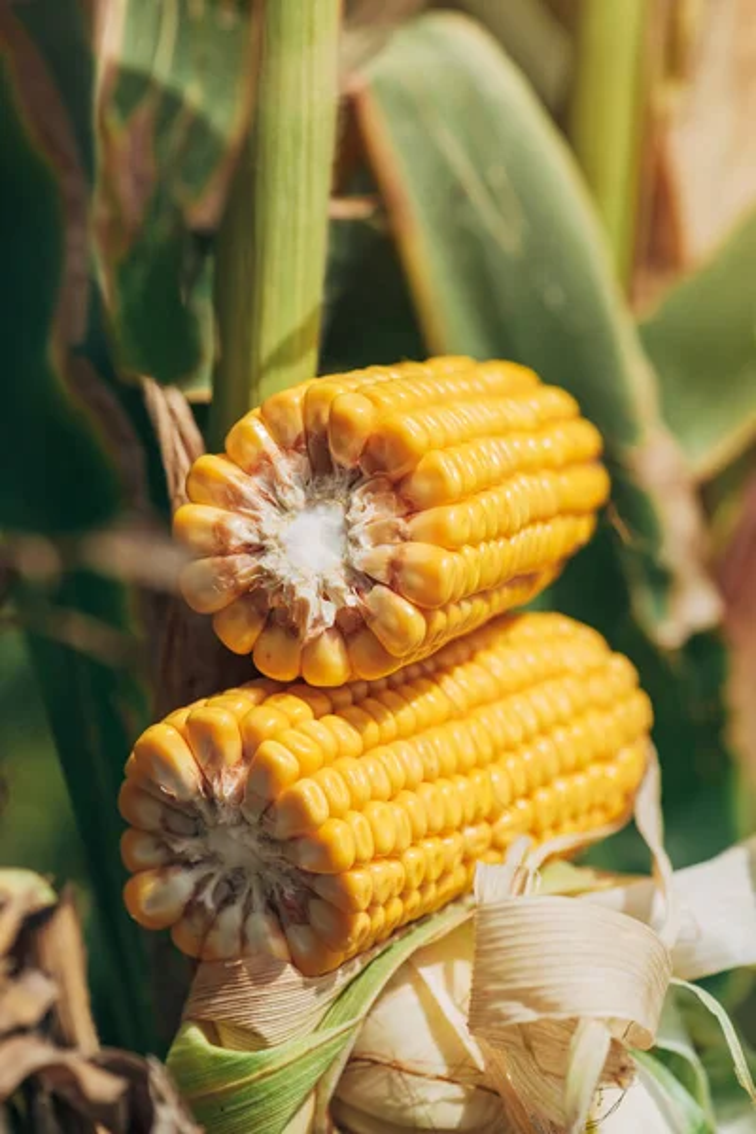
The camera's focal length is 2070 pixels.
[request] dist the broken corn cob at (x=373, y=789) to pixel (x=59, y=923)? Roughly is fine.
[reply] 61 mm
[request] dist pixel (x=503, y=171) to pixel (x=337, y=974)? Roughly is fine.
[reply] 216 mm
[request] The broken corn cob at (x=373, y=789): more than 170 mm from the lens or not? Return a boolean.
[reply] true
